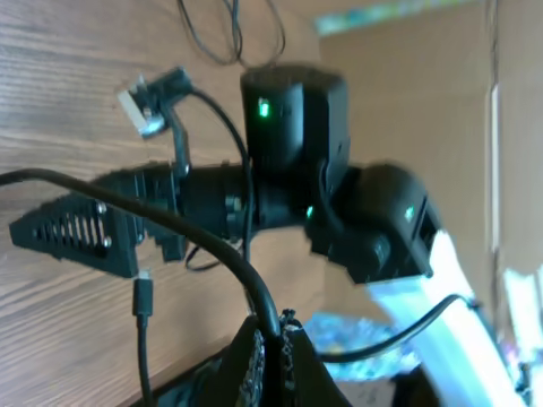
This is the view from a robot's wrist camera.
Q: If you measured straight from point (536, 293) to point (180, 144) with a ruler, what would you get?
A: Approximately 897 mm.
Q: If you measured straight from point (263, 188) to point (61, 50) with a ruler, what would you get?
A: Approximately 335 mm.
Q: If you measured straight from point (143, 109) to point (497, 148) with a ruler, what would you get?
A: Approximately 849 mm.
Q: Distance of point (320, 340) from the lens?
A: Approximately 1112 mm.
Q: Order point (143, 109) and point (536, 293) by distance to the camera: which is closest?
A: Point (143, 109).
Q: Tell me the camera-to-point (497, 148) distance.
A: Approximately 841 mm.
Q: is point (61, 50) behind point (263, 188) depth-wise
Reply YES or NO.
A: YES.
